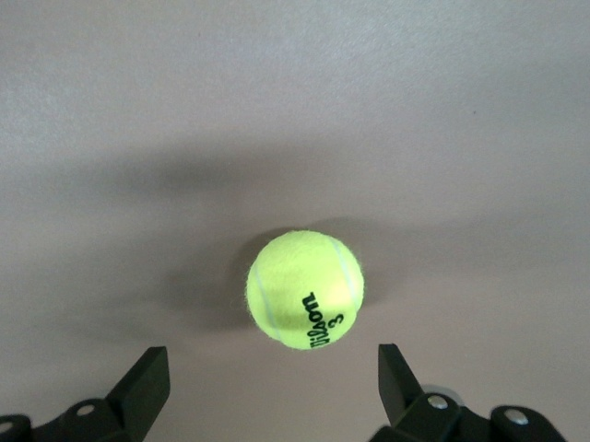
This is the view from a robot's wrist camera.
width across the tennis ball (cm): 6.1
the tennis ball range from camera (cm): 17.7
